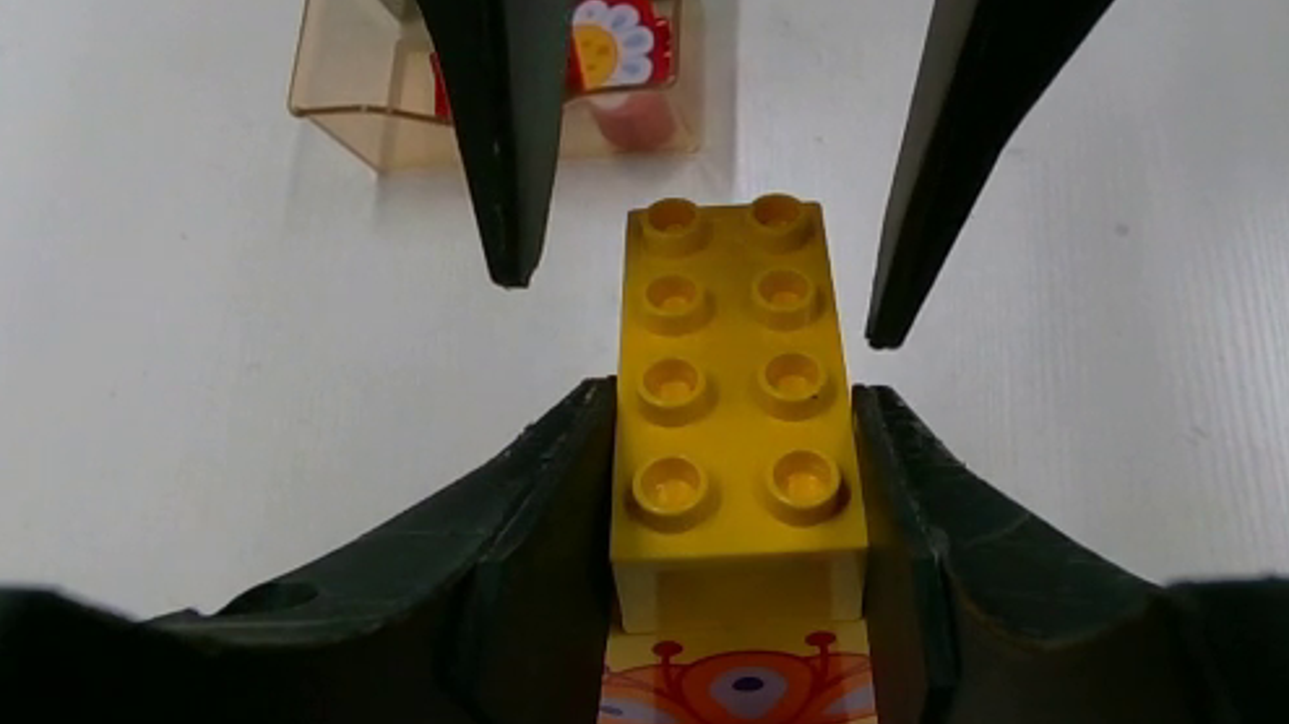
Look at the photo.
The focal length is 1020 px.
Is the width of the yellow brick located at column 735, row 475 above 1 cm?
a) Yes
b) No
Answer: a) Yes
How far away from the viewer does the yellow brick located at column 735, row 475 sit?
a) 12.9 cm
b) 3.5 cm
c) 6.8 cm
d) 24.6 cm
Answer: a) 12.9 cm
